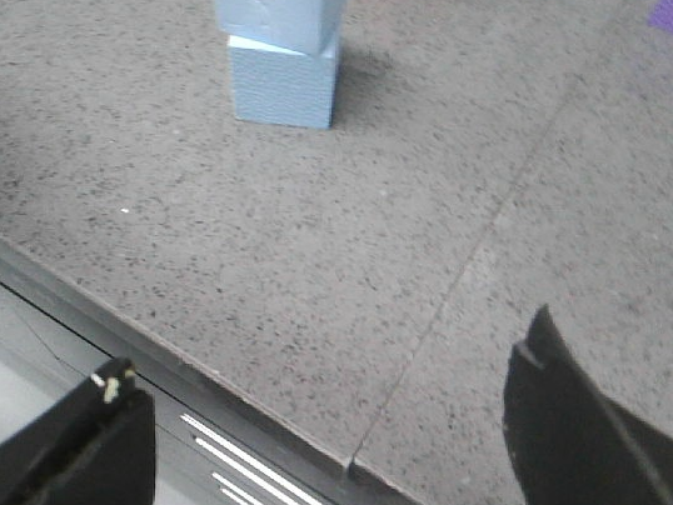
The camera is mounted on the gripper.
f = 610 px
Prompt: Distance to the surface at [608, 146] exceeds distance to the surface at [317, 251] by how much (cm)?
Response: 5.2 cm

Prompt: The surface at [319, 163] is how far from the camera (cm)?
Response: 37.0 cm

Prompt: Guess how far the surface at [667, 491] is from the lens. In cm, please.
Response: 7.1 cm

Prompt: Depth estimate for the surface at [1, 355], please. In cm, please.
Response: 114.5 cm

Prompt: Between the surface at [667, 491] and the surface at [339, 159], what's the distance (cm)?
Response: 31.5 cm

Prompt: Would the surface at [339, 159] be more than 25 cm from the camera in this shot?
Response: Yes

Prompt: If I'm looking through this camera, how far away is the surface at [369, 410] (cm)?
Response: 29.5 cm

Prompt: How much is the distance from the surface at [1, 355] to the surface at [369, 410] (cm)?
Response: 107.1 cm

